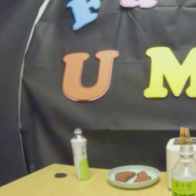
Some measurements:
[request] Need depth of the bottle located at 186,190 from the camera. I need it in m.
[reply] 0.280 m
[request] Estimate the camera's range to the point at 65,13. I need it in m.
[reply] 1.160 m
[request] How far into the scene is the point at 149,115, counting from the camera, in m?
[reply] 0.834 m
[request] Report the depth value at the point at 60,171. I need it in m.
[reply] 0.789 m
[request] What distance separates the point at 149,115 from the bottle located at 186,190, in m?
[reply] 0.569 m
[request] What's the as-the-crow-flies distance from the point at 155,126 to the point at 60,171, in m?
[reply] 0.489 m
